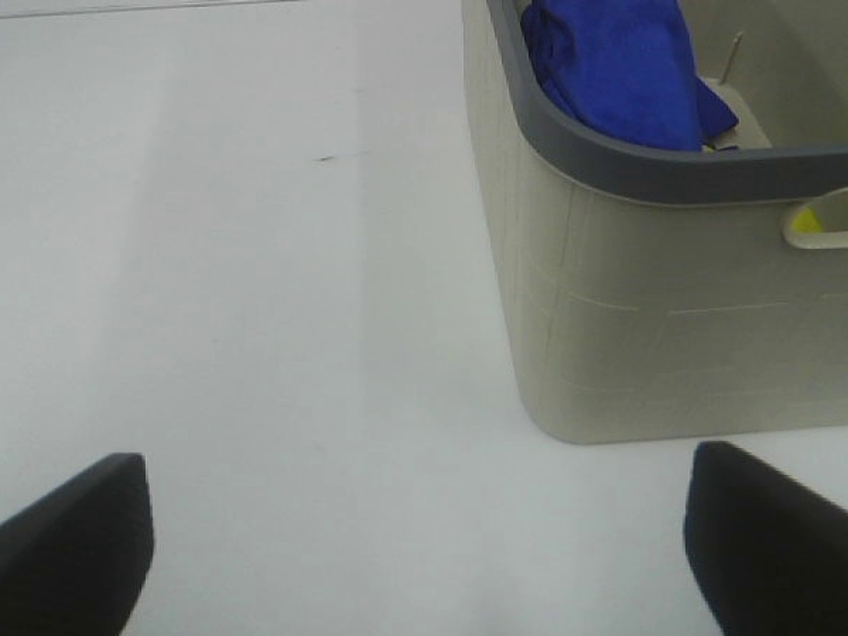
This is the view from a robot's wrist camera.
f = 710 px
Is the blue cloth located at (614, 60) beyond where the jaws end up after a 20 inches advance along their pointing direction?
No
gripper to the blue cloth located at (614, 60): go left or go right? Tell me briefly.
Right, judging by the image.
